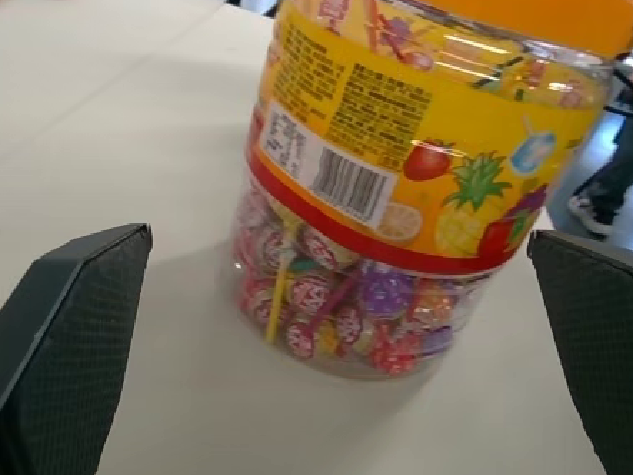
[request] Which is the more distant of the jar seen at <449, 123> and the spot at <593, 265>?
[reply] The farther one is the jar seen at <449, 123>.
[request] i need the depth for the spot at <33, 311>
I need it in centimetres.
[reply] Around 6.5 centimetres.
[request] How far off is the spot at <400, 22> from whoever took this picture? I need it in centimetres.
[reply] Depth: 16.1 centimetres.
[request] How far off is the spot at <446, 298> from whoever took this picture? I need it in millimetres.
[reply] Roughly 222 millimetres from the viewpoint.
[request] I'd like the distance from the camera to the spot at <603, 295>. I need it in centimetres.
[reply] The spot at <603, 295> sits about 8.0 centimetres away.
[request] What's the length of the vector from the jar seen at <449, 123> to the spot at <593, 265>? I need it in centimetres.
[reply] Somewhere around 9.4 centimetres.
